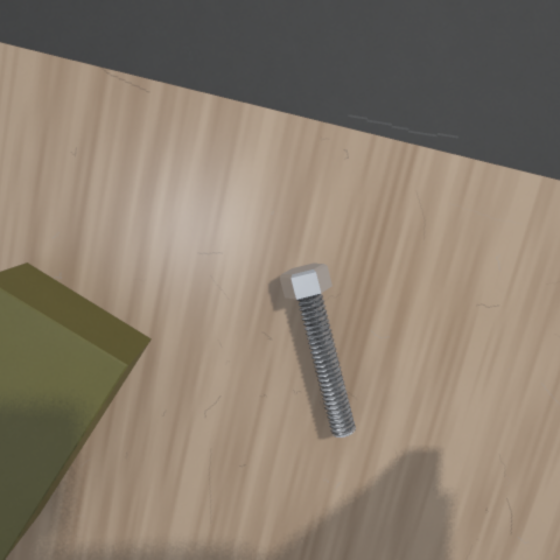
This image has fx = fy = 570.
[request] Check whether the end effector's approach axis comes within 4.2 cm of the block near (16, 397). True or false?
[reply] False
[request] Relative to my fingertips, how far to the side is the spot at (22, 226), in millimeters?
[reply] Left by 61 mm
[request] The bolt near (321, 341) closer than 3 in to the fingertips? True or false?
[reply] True
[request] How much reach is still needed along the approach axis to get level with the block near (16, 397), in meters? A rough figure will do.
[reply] 0.03 m
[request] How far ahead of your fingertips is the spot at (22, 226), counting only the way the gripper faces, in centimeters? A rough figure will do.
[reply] 5 cm
